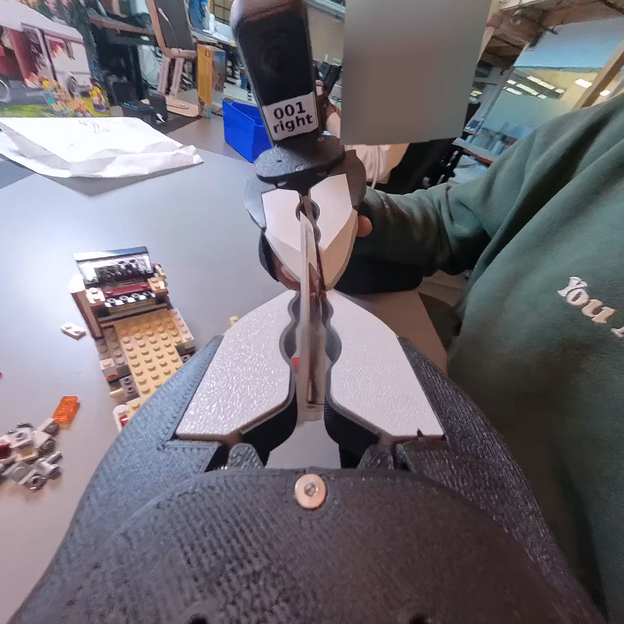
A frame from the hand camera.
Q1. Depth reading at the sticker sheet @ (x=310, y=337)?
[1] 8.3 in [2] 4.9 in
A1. 2

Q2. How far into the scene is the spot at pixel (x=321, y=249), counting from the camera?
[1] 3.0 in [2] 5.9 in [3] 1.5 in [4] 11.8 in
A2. 2

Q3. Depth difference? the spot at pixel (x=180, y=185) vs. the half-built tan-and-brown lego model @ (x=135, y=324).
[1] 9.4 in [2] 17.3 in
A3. 1

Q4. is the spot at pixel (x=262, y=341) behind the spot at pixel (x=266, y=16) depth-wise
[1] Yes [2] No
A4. 2

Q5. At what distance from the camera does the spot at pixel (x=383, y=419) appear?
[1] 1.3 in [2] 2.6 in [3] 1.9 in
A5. 2

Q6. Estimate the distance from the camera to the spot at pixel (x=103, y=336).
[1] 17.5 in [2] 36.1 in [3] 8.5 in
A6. 3

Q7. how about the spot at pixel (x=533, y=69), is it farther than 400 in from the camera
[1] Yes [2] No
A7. 2

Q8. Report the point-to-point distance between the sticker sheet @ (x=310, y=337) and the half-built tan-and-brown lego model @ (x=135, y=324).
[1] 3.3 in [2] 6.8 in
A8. 2

